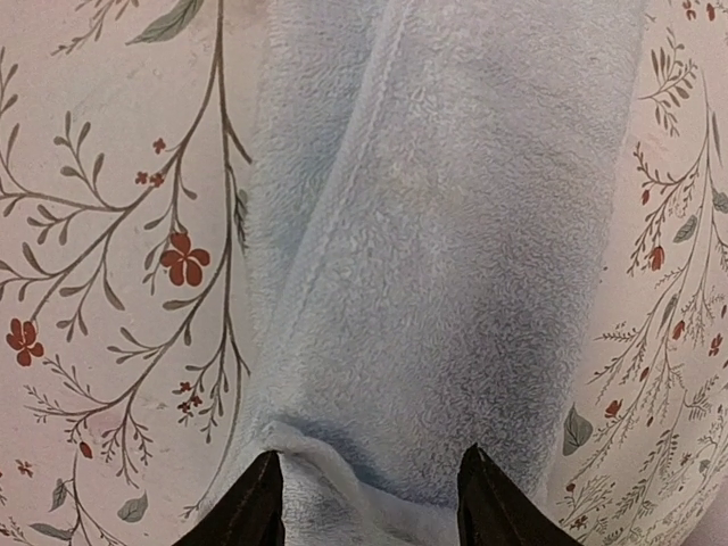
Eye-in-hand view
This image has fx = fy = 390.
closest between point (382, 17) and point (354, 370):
Point (382, 17)
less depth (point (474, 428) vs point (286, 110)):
Point (286, 110)
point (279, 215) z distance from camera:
3.9 in
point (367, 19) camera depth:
3.5 in
